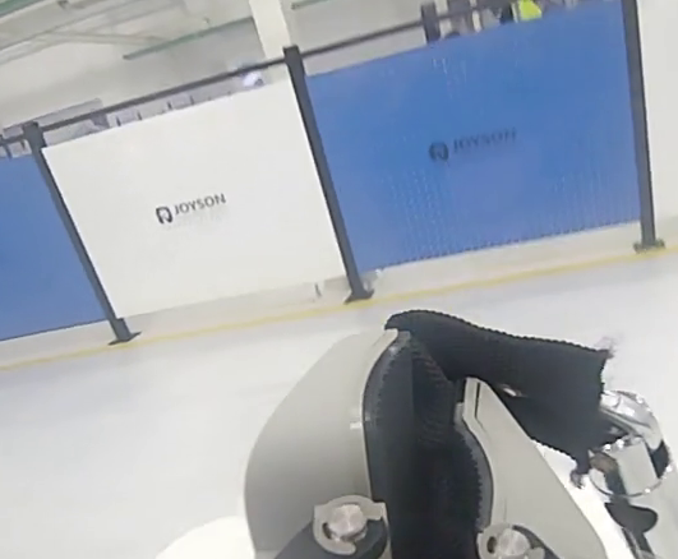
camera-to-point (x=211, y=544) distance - 1.5 ft
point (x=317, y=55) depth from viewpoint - 10.0 ft
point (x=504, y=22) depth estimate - 9.5 ft
